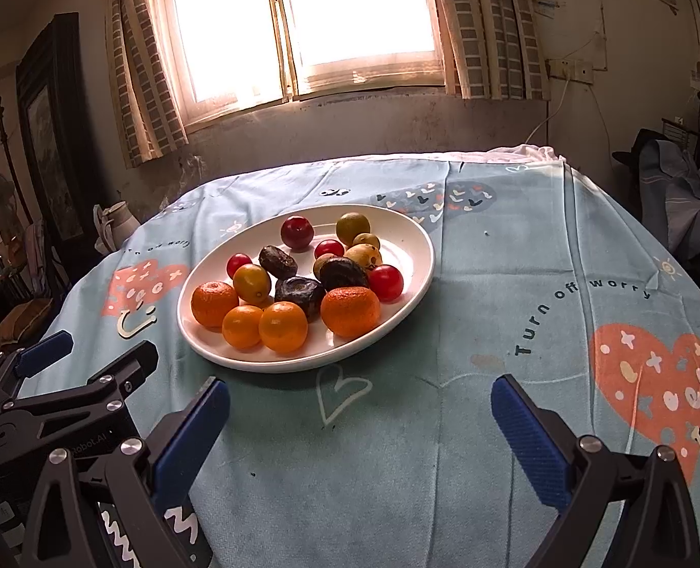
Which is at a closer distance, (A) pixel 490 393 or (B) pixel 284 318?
(A) pixel 490 393

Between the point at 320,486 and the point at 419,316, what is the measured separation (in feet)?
0.504

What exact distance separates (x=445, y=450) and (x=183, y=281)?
347 millimetres

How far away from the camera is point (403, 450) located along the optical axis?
0.554 feet

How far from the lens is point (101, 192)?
1.233 metres

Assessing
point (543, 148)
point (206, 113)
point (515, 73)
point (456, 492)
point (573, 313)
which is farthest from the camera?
point (206, 113)

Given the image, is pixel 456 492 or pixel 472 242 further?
pixel 472 242

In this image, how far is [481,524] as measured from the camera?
0.119 m

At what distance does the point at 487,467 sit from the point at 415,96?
1086 mm

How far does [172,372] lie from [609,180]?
4.723 feet

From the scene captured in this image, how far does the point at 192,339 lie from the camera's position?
0.766 ft

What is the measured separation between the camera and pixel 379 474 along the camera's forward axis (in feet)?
0.523

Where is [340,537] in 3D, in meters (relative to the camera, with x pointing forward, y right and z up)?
(0.131, -0.007, -0.139)

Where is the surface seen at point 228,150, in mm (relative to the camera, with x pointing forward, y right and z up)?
(1118, -490, 534)

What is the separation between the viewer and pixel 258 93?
0.965 m

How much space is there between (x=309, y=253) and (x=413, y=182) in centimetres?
23.9

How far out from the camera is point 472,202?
0.373 meters

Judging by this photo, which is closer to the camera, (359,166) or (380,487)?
(380,487)

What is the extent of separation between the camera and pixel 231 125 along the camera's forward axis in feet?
3.466

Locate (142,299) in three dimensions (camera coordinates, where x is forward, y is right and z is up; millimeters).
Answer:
(348, -273, -18)

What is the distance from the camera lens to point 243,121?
3.433 feet

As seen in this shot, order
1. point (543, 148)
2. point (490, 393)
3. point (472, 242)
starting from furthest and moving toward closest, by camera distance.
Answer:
point (543, 148) → point (472, 242) → point (490, 393)

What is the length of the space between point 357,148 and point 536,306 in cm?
98.7
